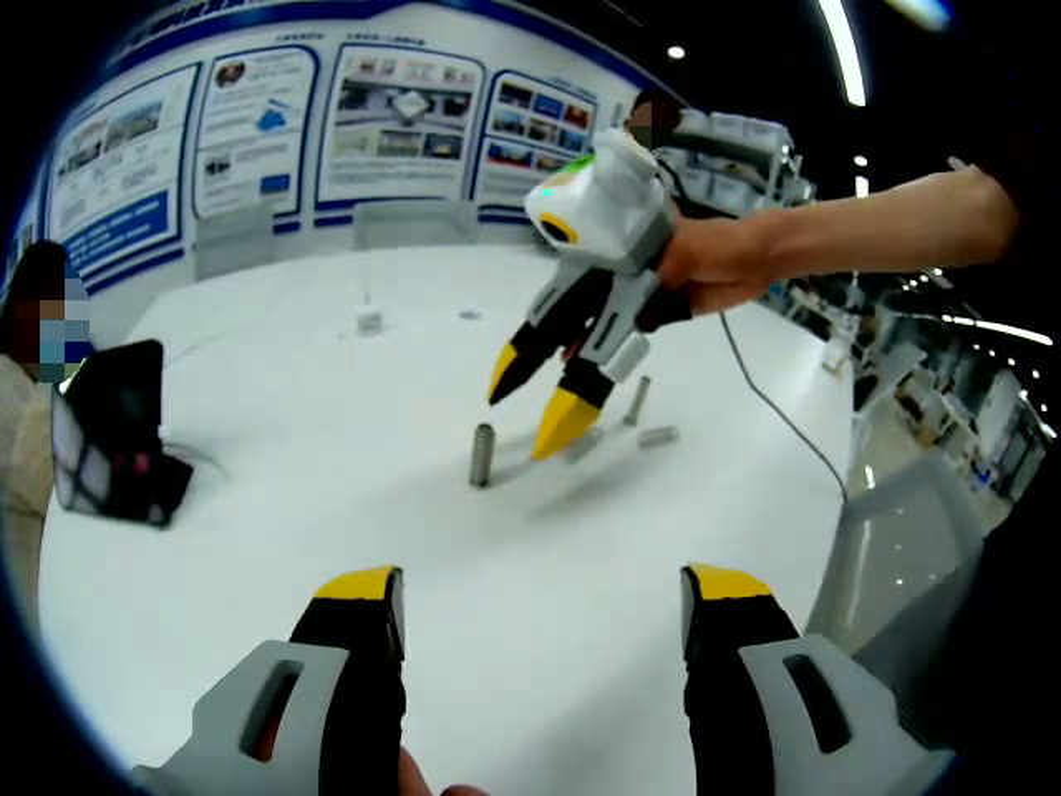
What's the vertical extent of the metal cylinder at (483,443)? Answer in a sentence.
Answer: As it sits, the metal cylinder at (483,443) is 56 millimeters tall.
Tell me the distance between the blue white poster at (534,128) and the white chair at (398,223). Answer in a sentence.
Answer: From the blue white poster at (534,128) to the white chair at (398,223) it is 1752 millimeters.
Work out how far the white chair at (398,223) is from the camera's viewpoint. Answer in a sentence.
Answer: The white chair at (398,223) appears at a camera distance of 907 millimeters.
